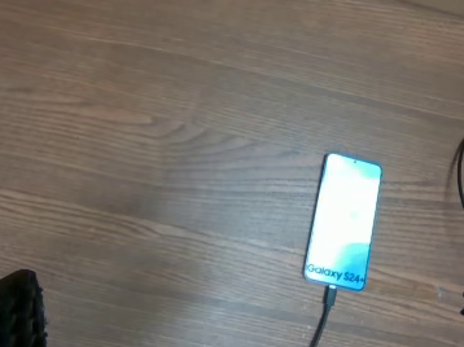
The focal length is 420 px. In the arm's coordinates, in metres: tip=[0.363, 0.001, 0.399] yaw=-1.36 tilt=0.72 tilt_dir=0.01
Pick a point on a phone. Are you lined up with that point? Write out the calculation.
Phone: pixel (338, 254)
Where the gripper would land if it went straight down: (182, 259)
Error right in the picture ≈ 0.184 m
Error up in the picture ≈ 0.007 m
Picture right, in the arm's axes = (cos(yaw), sin(yaw)) = (cos(-1.36), sin(-1.36)) = (0.209, -0.978)
Picture up, in the arm's axes = (-sin(yaw), cos(yaw)) = (0.978, 0.209)
Move = error right * picture right + error up * picture up = 0.184 * (0.209, -0.978) + 0.007 * (0.978, 0.209) = (0.045, -0.178) m
Target = tip + move = (0.363, 0.001) + (0.045, -0.178) = (0.408, -0.177) m
Length of the move = sqrt(0.045^2 + (-0.178)^2) = 0.184 m
Lined up (within 0.02 m)? 0.184 >= 0.02, so no
